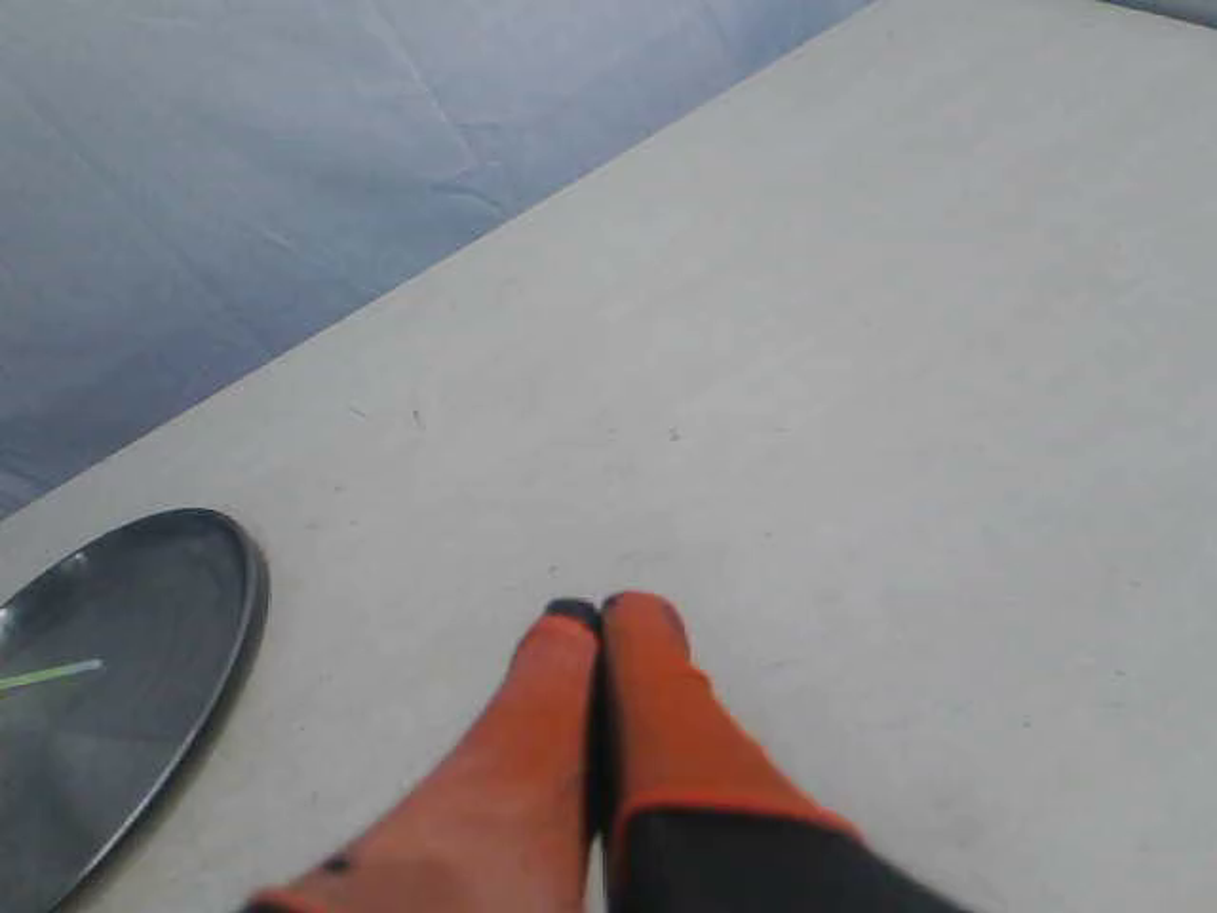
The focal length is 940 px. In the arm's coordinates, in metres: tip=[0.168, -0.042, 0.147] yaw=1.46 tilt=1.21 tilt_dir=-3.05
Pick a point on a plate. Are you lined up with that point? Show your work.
Plate: pixel (244, 581)
Spot straight below the gripper: below the image
Error right in the image ~ -0.291 m
Error up in the image ~ 0.226 m
Image right, in the arm's axes = (cos(yaw), sin(yaw)) = (cos(1.46), sin(1.46)) = (0.111, 0.994)
Image up, in the arm's axes = (-sin(yaw), cos(yaw)) = (-0.994, 0.111)
Move = error right * image right + error up * image up = -0.291 * (0.111, 0.994) + 0.226 * (-0.994, 0.111) = (-0.257, -0.264) m
Goal = tip + move = (0.168, -0.042) + (-0.257, -0.264) = (-0.089, -0.306) m
Distance to move = sqrt((-0.257)**2 + (-0.264)**2) = 0.368 m
Lined up (within 0.02 m)? 0.368 >= 0.02, so no
